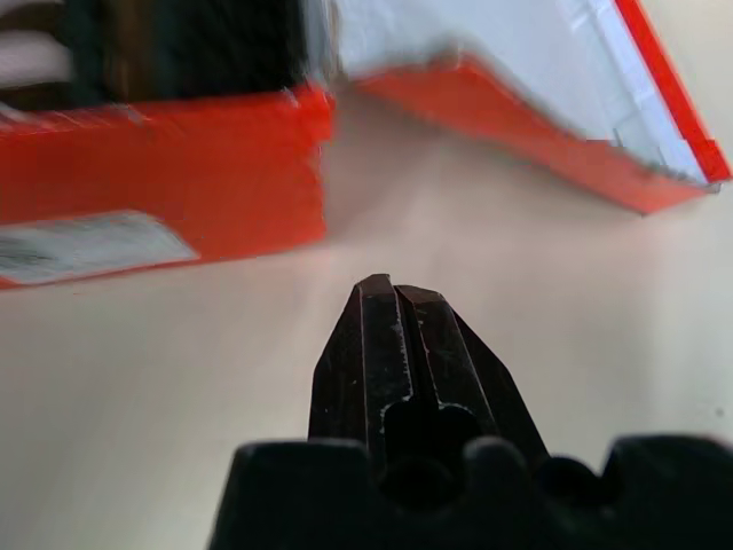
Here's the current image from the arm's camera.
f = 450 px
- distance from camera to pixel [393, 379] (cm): 6.5
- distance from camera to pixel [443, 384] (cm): 6.5
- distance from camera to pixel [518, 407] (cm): 6.5
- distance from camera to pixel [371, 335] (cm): 7.3
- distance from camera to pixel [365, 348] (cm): 7.1
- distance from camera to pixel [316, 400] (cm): 6.8
